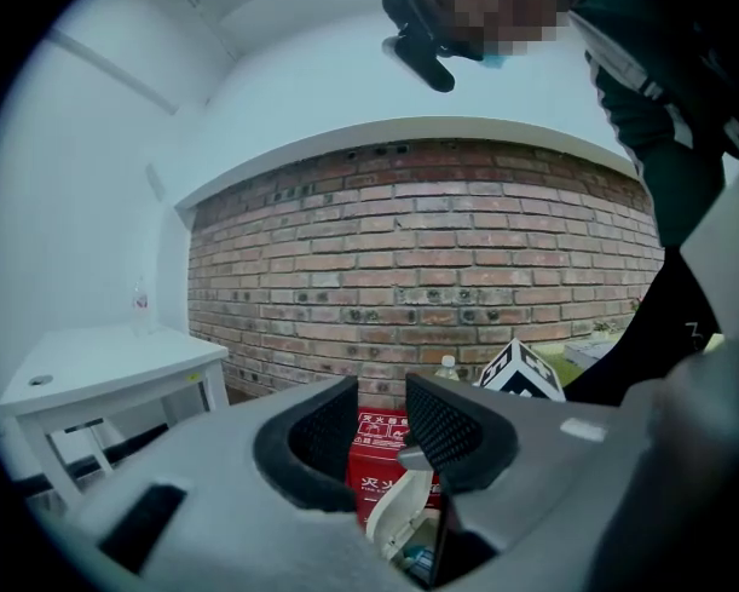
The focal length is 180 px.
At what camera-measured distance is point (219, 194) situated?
2.448ft

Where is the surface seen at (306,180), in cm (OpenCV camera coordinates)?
(-24.7, -44.3, 61.3)

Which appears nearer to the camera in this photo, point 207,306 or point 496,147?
point 496,147

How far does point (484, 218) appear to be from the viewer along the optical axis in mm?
474

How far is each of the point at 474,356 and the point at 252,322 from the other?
823 mm

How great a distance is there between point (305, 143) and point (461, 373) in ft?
2.94

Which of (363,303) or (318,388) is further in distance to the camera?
(363,303)

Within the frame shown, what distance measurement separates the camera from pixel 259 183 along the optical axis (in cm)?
67.2

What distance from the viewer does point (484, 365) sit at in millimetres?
481

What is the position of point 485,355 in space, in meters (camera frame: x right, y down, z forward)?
(0.347, 0.182, 0.480)

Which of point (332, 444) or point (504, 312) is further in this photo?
point (504, 312)

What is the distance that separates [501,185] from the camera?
1.487 ft

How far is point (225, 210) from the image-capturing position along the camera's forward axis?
28.65 inches

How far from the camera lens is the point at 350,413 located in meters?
0.10

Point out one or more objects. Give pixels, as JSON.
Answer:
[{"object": "white table", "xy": [94, 361]}]

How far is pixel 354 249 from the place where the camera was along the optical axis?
571 mm

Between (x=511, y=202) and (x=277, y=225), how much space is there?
83.6cm

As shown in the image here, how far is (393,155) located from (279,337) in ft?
2.55
